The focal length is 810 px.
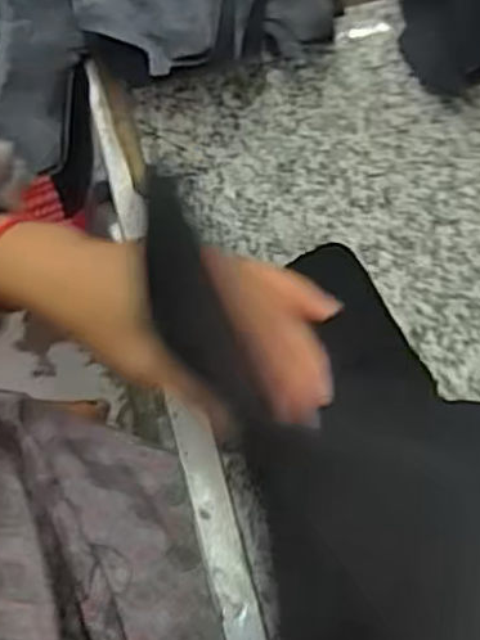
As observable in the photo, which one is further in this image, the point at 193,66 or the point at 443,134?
the point at 443,134

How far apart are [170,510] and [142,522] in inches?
1.12

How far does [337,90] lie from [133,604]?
329mm

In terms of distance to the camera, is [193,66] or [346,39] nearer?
[193,66]

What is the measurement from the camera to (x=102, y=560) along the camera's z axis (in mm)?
491

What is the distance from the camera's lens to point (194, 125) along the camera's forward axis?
1.545 ft

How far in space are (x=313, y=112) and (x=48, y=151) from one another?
0.162 meters

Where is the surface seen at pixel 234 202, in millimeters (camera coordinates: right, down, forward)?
(-3, -67, 455)

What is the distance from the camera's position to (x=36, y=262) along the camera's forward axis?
0.361 metres

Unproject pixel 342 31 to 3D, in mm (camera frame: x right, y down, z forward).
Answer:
(65, -182, 495)

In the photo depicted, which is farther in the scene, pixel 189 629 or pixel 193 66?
pixel 189 629

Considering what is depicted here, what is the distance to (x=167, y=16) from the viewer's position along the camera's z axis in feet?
1.495

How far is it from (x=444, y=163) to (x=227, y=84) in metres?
0.140

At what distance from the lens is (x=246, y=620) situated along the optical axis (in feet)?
1.337

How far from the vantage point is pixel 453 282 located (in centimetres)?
44.3

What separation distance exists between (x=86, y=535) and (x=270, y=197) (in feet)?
0.751

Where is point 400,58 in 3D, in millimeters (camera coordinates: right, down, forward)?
(101, -164, 492)

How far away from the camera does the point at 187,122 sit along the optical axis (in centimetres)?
47.2

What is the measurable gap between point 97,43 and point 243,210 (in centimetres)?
16.2

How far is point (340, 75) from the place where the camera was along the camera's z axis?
1.609 feet

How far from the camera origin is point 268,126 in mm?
476
